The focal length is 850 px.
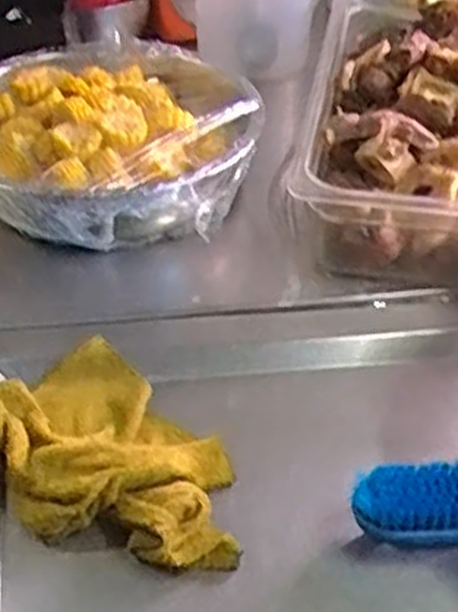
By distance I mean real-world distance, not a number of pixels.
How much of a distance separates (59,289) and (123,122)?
0.175m

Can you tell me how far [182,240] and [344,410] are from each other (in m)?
0.258

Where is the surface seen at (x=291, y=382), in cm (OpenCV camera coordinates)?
(5.3, 6.5, 71.4)

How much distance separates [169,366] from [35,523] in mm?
192

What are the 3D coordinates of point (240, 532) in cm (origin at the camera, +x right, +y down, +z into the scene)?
(0.8, 15.9, 58.5)

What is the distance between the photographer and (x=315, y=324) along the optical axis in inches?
29.75

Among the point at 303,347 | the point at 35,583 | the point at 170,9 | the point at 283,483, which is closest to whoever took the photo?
the point at 35,583

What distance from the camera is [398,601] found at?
21.07 inches

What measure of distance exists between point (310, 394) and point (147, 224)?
0.768ft

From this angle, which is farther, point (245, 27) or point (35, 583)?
point (245, 27)

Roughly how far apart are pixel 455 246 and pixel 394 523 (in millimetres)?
311

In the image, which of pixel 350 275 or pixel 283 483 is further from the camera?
pixel 350 275

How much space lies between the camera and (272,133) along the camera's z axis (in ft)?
3.620

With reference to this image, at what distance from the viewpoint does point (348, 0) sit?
1113 mm

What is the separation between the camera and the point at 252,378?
71.8 cm

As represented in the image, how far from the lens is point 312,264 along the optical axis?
818mm

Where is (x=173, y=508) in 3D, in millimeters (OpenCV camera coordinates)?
(-37, 135, 558)

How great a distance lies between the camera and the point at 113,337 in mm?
724

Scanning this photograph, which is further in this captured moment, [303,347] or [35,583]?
[303,347]

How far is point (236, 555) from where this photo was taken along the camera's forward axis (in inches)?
21.90

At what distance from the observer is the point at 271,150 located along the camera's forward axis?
1.051m

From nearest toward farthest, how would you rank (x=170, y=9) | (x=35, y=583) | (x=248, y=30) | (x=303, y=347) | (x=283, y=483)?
(x=35, y=583)
(x=283, y=483)
(x=303, y=347)
(x=248, y=30)
(x=170, y=9)

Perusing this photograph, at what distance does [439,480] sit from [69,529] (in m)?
0.253
